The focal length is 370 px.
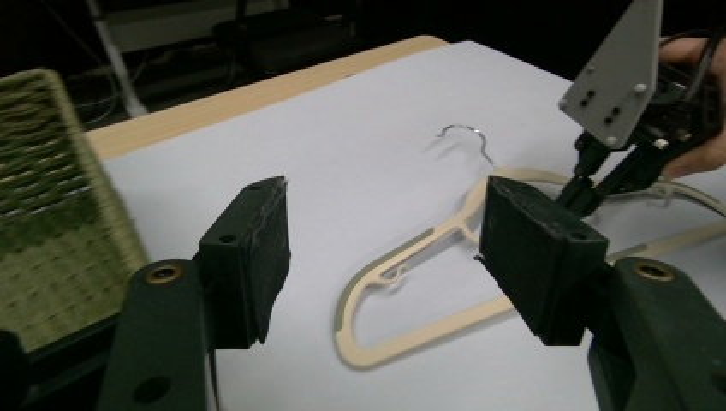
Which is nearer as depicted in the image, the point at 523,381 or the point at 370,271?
the point at 523,381

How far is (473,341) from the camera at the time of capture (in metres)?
0.267

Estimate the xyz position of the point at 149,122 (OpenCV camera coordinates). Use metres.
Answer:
(-0.272, -0.106, 0.471)

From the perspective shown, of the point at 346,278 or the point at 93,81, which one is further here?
the point at 93,81

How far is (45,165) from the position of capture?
30.3 centimetres

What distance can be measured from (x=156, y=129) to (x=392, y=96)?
1.008 feet

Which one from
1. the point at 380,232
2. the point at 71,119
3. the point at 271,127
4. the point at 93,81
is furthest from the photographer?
the point at 93,81

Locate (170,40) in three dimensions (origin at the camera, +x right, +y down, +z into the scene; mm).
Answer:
(-907, -779, 1735)

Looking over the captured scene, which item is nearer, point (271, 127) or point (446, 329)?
point (446, 329)

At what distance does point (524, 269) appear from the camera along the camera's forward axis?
0.086 metres

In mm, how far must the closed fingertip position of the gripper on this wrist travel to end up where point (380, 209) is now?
243

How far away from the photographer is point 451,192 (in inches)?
14.94

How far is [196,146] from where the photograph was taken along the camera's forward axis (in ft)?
1.341

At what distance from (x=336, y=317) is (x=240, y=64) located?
109.4 cm

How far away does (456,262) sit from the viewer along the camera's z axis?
31.7 centimetres

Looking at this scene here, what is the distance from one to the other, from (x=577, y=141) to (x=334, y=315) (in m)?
0.250

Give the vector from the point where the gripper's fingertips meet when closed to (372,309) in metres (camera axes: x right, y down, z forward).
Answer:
(-0.003, 0.076, 0.169)

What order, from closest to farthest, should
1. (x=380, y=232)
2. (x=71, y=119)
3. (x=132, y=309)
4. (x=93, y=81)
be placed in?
(x=132, y=309), (x=71, y=119), (x=380, y=232), (x=93, y=81)

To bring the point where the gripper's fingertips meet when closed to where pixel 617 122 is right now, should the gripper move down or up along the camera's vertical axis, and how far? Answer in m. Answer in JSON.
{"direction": "up", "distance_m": 0.057}

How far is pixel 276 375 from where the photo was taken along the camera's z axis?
242mm

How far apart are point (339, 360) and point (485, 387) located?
98 mm

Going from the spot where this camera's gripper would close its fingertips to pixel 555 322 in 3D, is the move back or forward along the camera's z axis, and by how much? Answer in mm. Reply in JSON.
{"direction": "back", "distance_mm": 33}

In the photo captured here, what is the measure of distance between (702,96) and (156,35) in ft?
6.540

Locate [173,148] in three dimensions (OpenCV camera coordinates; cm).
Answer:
(-20.7, -6.3, 40.5)

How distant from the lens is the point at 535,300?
8.2 cm

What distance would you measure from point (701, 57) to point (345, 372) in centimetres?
31.3

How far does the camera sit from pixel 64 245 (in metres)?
0.301
